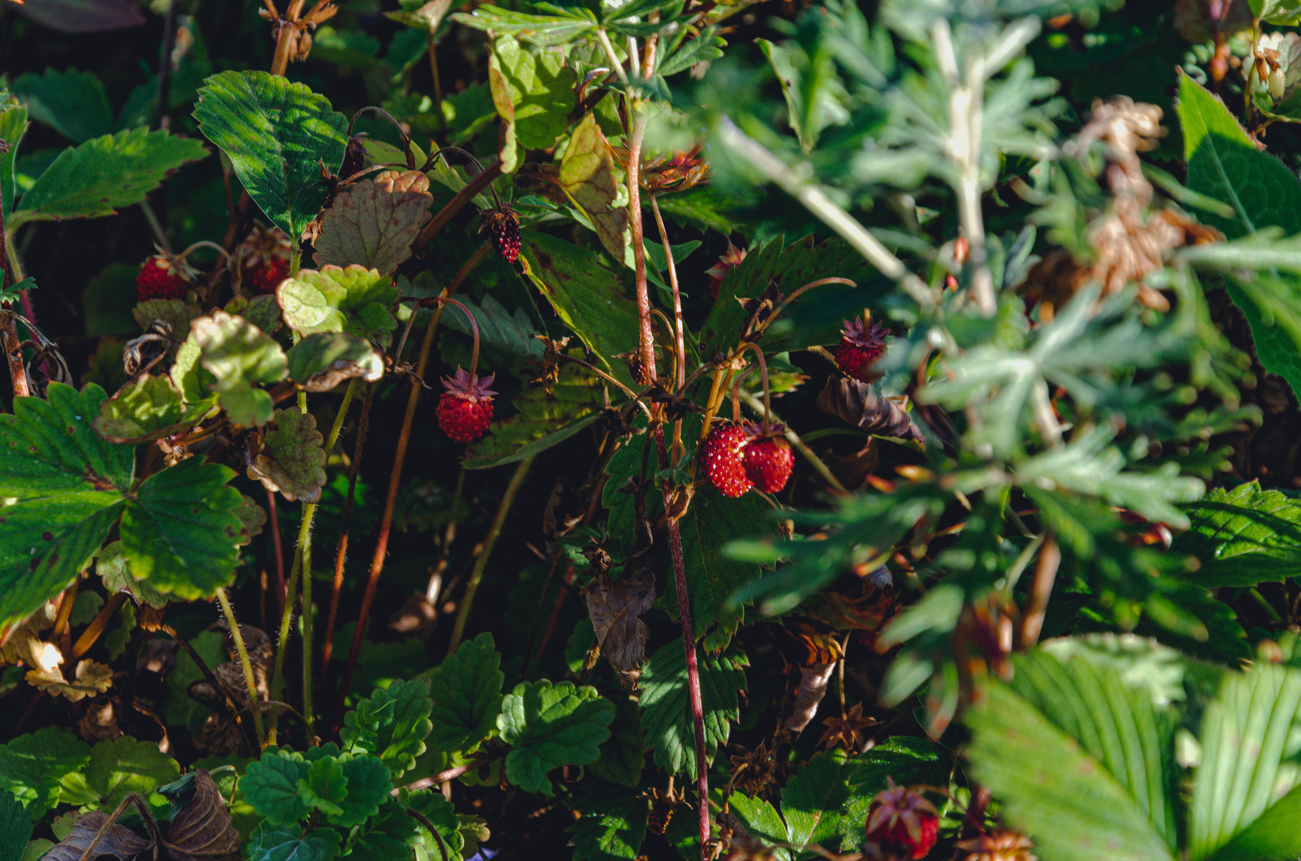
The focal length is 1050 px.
Between the pair of red berries seen at (747,458) and the green plant stem seen at (486,550), the distance is 94 millimeters.
Along the camera's viewing axis, the pair of red berries is 214 millimeters out.
From the lens, the green plant stem seen at (486,550) is about 279 millimeters away.
The distance between the lens and the surface at (723,679) is 243 millimeters.
The thin curved stem seen at (244,665) appears at a camera distance of 232 millimeters.
Taking depth into account, the surface at (1145,732) and the thin curved stem seen at (244,665) are 181 millimeters apart.
The surface at (1270,66) lies at a distance from the surface at (723,679) of about 211 millimeters.
The distance between the lens and the surface at (1136,41) is 292 millimeters.
